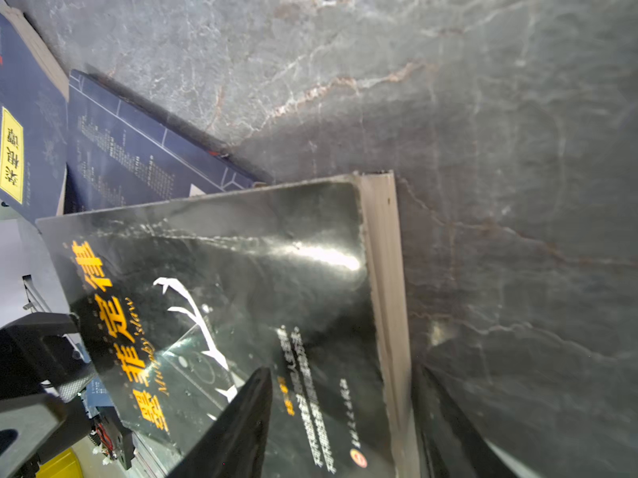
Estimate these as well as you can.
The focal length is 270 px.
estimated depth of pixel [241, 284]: 0.09m
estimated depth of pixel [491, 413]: 0.08m
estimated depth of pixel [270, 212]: 0.08m
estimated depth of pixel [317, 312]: 0.08m
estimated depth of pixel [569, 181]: 0.06m
